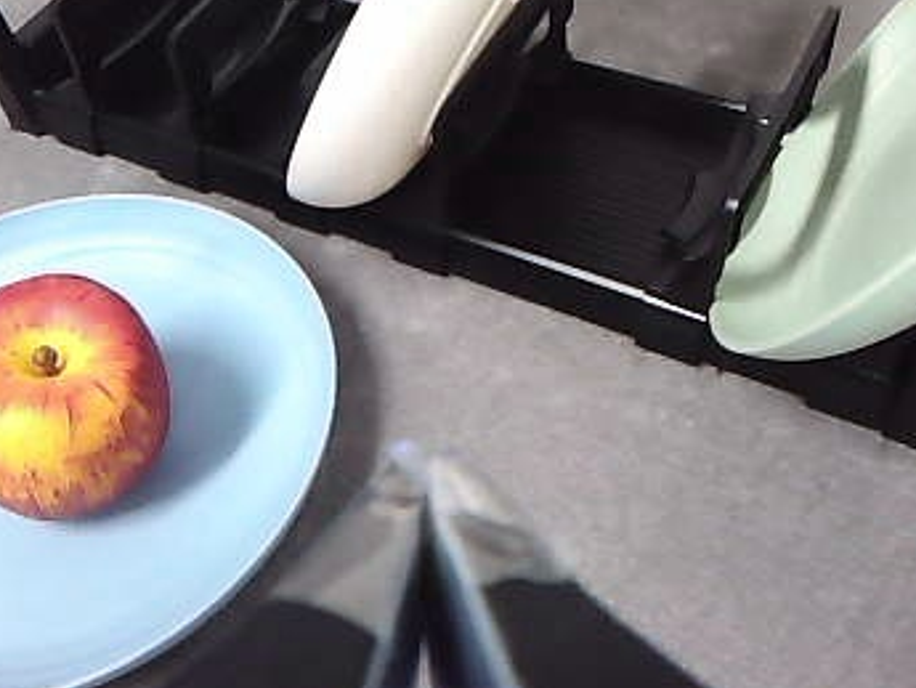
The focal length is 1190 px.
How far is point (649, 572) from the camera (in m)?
0.366
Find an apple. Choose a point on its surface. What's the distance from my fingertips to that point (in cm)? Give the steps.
Where the fingertips would meet: at (426, 487), depth ~ 13.4 cm
Apple: at (49, 381), depth ~ 35.6 cm
Ahead = object depth - fingertip depth = 35.6 - 13.4 = 22.2 cm
Right of the fingertips ~ -11.2 cm
Down from the fingertips ~ 1.1 cm
Distance = sqrt(ahead**2 + right**2 + down**2) = sqrt(22.2**2 + (-11.2)**2 + 1.1**2) = 24.9 cm
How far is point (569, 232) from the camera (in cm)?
45.1
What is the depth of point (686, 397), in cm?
40.4
